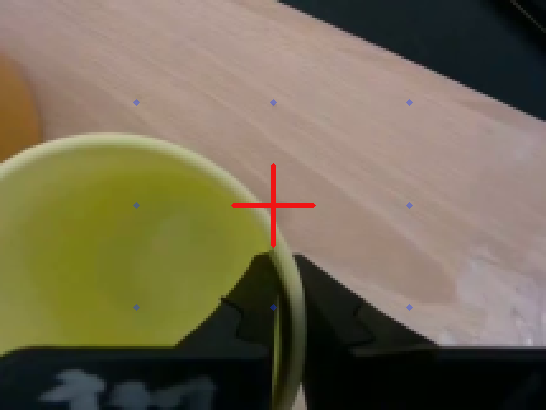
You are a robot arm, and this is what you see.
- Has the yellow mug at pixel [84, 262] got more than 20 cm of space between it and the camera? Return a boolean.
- false
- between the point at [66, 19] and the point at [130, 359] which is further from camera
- the point at [66, 19]
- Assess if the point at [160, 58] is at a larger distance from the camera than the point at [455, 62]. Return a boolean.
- false
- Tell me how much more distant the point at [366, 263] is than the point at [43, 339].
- 6.5 cm
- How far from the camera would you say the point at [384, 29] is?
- 18.6 cm
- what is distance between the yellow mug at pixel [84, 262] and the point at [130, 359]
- 11.5 cm
